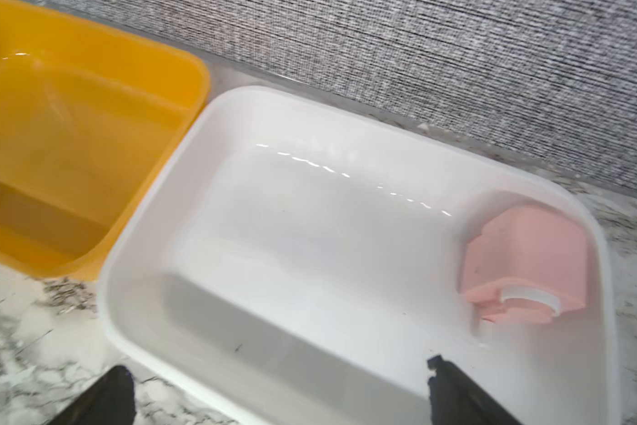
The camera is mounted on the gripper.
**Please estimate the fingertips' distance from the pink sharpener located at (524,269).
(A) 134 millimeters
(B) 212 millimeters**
(B)

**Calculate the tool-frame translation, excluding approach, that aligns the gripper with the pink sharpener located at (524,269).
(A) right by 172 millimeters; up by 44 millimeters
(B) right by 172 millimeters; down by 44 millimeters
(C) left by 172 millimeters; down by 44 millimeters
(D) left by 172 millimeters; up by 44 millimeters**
(B)

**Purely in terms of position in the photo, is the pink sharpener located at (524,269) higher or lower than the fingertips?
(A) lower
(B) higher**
(B)

